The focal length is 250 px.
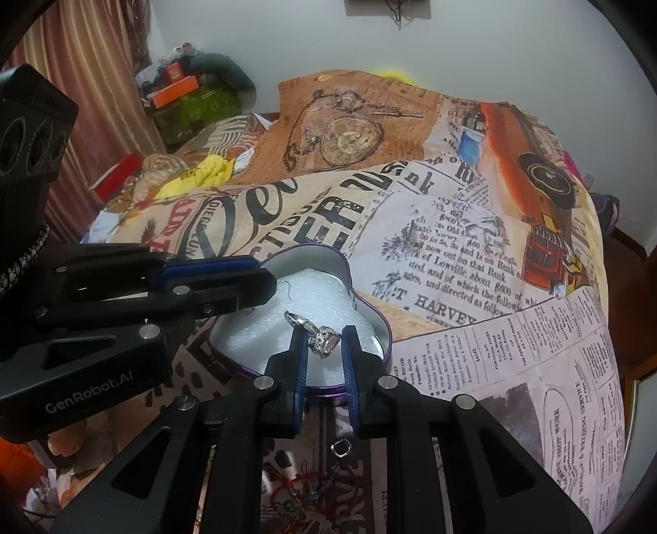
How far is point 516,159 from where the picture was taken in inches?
14.79

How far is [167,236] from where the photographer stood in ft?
0.853

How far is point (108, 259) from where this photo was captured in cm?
9.4

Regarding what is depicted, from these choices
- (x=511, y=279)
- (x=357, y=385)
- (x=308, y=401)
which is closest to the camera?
(x=357, y=385)

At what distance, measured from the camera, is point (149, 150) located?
1341 millimetres

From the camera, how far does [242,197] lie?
0.924ft

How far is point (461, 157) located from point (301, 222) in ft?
1.095

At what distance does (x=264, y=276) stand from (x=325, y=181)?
0.209 metres

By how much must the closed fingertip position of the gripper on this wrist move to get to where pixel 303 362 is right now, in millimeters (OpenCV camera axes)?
(-7, -2, -38)

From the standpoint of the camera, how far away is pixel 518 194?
33.8 cm

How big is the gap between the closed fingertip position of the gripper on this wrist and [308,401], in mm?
42

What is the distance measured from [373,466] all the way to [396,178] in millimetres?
267

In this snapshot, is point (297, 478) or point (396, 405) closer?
point (396, 405)

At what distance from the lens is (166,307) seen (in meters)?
0.076

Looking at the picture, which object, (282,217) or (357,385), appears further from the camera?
(282,217)

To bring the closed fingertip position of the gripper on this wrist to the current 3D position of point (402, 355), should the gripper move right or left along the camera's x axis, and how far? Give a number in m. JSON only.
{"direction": "right", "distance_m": 0.051}

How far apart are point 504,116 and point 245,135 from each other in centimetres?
87.2

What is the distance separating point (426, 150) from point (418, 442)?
39.7 centimetres

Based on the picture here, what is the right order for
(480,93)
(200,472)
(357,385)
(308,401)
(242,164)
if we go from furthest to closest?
(480,93)
(242,164)
(308,401)
(357,385)
(200,472)

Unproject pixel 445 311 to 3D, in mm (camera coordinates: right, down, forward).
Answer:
(88, 28, 161)

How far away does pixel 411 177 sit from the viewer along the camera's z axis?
0.275 metres

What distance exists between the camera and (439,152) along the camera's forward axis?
33.2 centimetres

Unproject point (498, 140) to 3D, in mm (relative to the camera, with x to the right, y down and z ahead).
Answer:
(402, -295, 408)

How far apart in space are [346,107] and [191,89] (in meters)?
1.200

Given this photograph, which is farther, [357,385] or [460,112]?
[460,112]

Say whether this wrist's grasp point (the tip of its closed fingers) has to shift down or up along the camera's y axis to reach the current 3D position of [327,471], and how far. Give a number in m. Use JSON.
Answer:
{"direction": "down", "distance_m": 0.070}

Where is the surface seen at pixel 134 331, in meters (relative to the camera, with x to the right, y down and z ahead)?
(-0.056, 0.018, 0.061)
